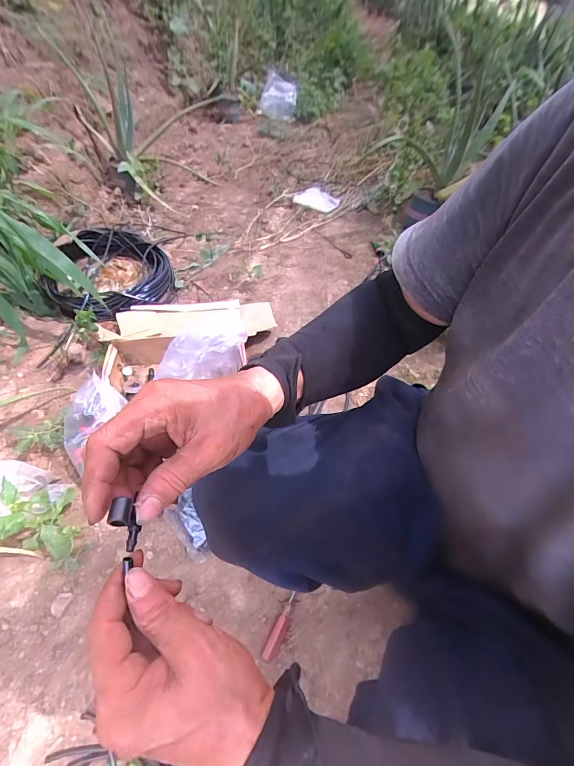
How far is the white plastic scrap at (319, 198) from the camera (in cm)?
150.9
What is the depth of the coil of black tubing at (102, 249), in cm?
104.1
